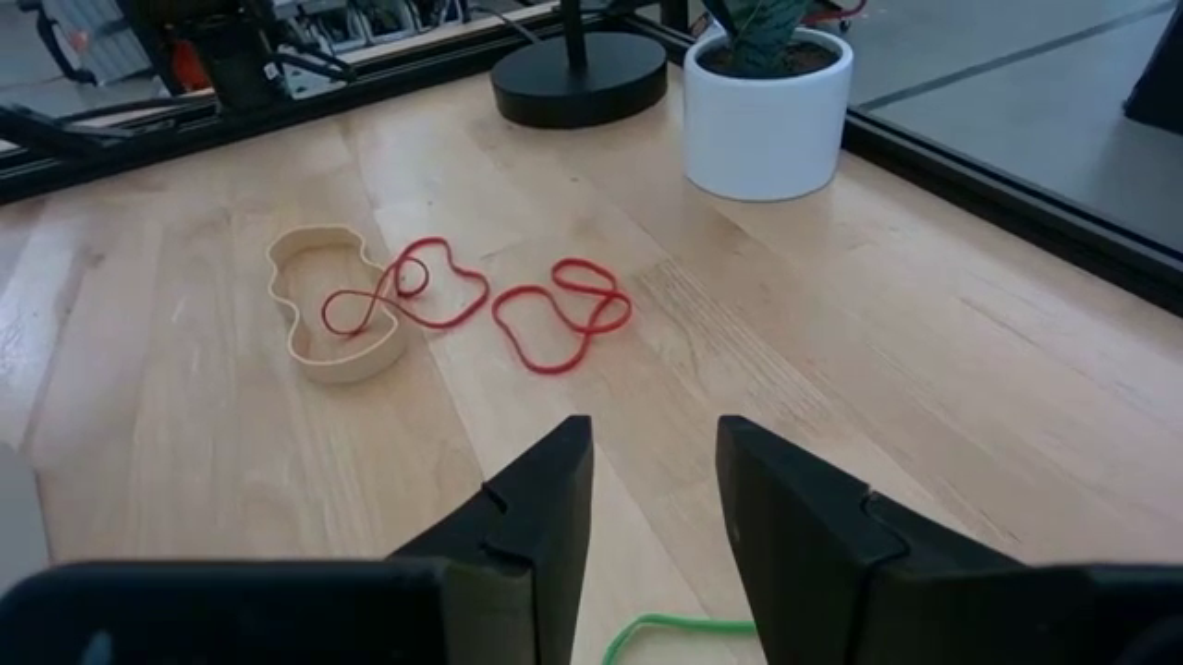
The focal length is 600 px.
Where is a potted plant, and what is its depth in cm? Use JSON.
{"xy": [766, 84], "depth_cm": 32.0}
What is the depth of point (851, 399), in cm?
25.1
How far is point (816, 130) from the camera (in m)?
0.342
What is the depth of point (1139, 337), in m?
0.258
